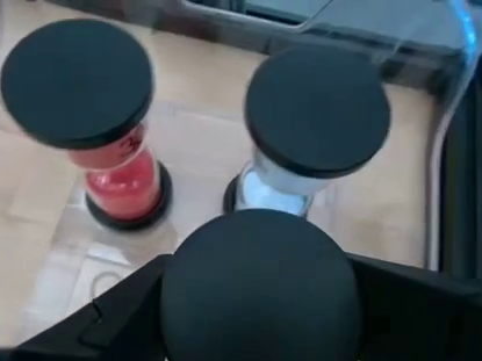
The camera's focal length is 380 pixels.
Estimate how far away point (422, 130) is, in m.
0.241
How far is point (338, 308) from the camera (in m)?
0.082
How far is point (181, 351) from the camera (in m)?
0.079
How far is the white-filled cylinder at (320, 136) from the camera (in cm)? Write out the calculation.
Actual size ≈ 4.1 cm
Edge pixels: (245, 120), (379, 149)
Size in the image = √((379 − 245)² + (149 − 120)²) = 137 px
Depth = focal length × actual size ÷ size in the image = 380 × 4.1 ÷ 137 = 11.4 cm
